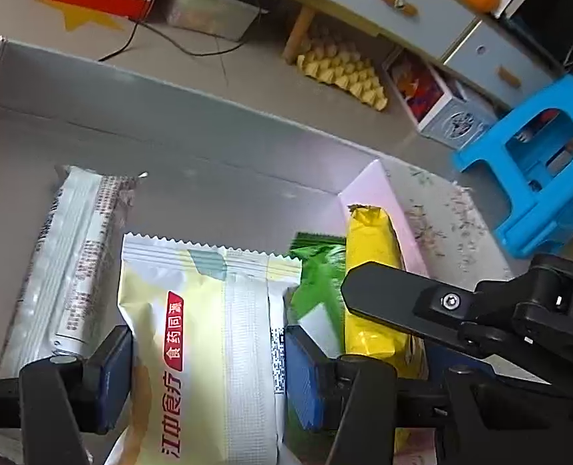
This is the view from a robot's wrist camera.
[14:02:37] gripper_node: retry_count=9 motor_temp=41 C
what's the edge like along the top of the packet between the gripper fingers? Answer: zigzag, like little teeth
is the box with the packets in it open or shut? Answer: it's open, you can see right down into it.
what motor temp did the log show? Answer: 41 C
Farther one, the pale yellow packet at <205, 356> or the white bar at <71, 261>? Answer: white bar
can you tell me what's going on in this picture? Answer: a black gripper is reaching into an open box with a few snack-type packets in it, and a pale one sits between its fingers. behind the box there's a brown floor with a bumpy yellow object, a pale cabinet and some bright blue plastic furniture.
